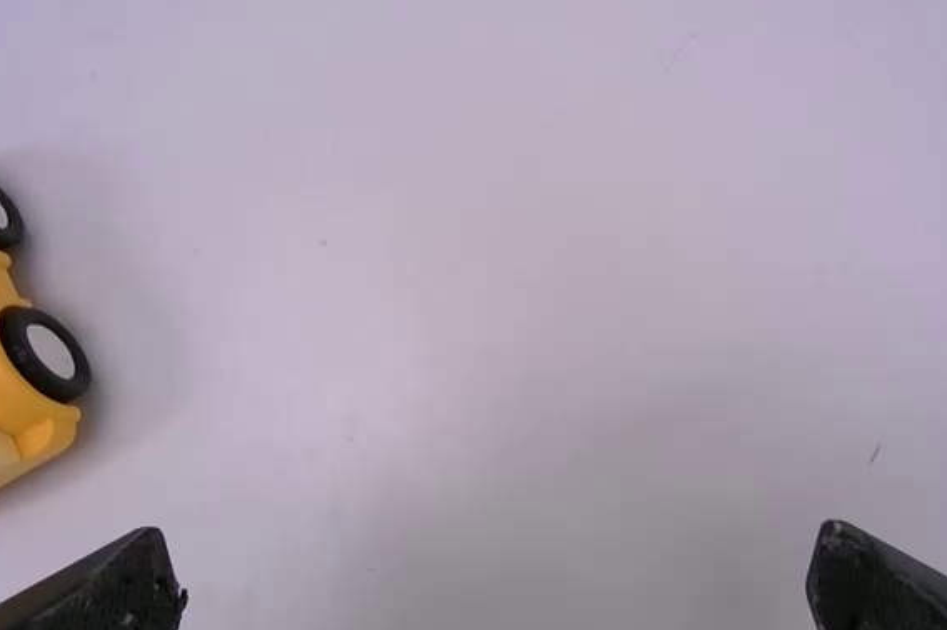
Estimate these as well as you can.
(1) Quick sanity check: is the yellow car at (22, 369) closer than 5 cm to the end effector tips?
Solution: No
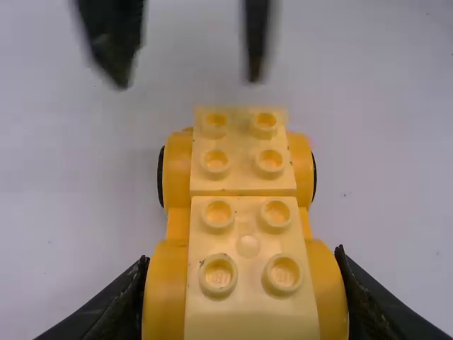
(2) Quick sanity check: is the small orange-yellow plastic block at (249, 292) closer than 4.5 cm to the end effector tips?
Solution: Yes
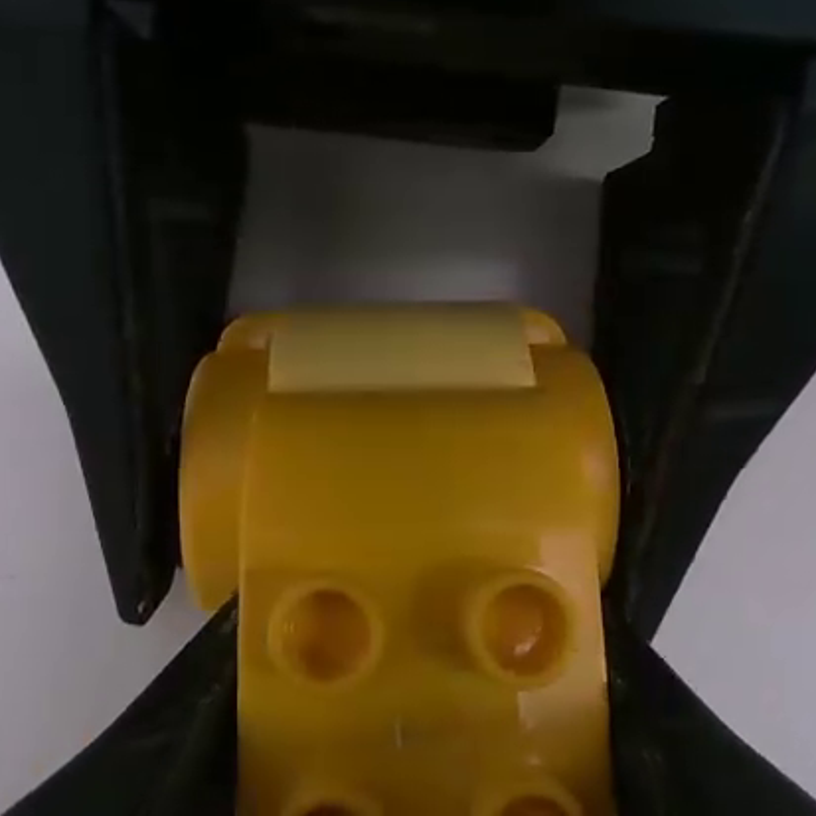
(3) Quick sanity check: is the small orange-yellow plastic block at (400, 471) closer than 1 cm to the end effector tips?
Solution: No
